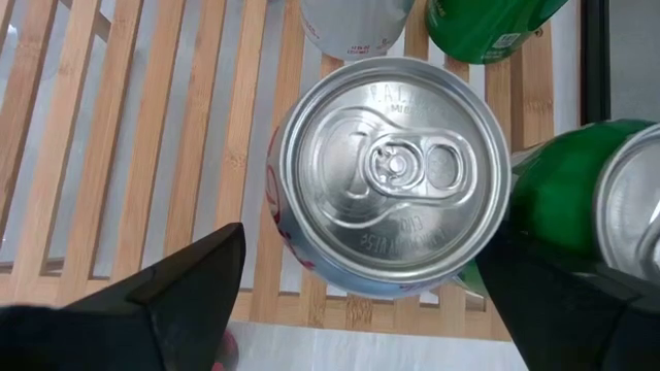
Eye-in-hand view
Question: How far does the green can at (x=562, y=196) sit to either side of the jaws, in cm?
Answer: It comes to 5.4 cm to the right.

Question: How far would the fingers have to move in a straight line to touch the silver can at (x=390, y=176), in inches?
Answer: Looks like 1.3 in.

